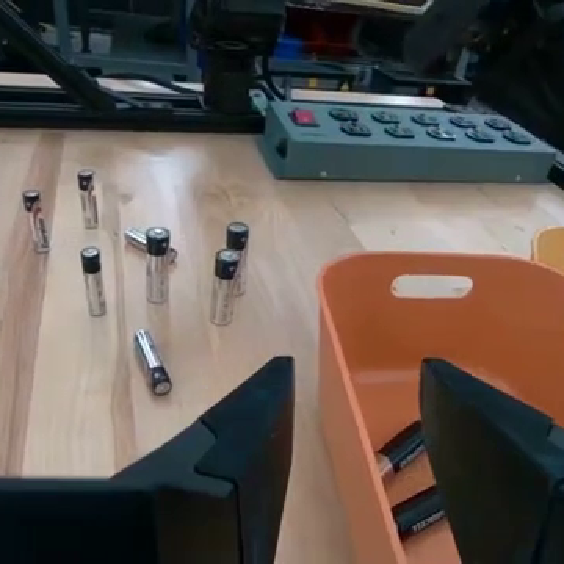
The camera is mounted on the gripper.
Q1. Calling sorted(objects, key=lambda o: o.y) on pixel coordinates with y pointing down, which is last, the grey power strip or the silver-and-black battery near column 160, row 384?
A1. the silver-and-black battery

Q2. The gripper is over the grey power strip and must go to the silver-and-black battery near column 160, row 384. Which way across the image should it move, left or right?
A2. left

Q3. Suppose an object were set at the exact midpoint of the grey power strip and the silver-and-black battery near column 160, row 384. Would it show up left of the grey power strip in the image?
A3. yes

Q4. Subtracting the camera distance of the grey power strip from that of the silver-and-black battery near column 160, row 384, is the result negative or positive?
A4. negative

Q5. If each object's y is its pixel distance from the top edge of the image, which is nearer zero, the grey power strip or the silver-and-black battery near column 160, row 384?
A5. the grey power strip

